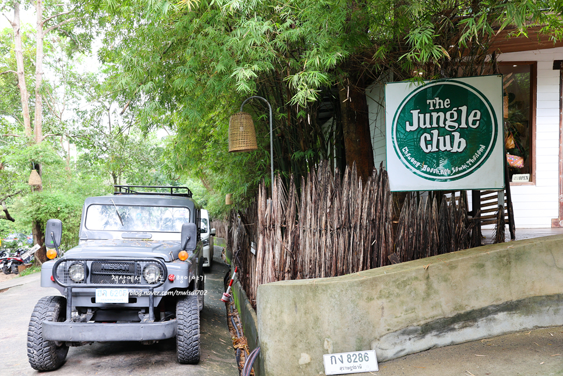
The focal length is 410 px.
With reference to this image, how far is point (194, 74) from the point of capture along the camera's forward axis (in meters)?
5.27

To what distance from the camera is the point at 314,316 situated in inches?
136

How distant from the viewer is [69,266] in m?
4.54

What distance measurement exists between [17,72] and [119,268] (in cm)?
1523

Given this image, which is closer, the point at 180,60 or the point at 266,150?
the point at 180,60

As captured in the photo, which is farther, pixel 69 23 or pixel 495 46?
pixel 69 23

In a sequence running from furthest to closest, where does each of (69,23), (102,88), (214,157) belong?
1. (69,23)
2. (214,157)
3. (102,88)

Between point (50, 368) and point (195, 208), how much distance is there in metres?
2.94

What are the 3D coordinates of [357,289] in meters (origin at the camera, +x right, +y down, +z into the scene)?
(0.64, 0.85, 3.48)

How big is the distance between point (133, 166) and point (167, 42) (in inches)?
565

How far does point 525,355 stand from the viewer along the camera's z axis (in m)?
3.25

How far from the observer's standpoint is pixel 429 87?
13.8ft

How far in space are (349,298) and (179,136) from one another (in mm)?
7552

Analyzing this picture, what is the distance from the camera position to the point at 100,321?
480 cm

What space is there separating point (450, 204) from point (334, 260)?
57.7 inches

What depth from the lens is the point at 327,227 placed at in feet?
13.7

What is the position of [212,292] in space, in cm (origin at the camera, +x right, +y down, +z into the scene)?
(-158, 239, 947)

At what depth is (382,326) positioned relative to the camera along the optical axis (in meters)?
3.50

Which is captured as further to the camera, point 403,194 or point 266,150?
point 266,150

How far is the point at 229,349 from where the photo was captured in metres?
5.75

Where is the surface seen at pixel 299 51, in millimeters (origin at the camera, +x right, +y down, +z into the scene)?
(223, -1711, 5168)

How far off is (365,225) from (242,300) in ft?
10.2

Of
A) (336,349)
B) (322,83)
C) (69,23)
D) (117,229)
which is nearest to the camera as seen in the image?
(336,349)
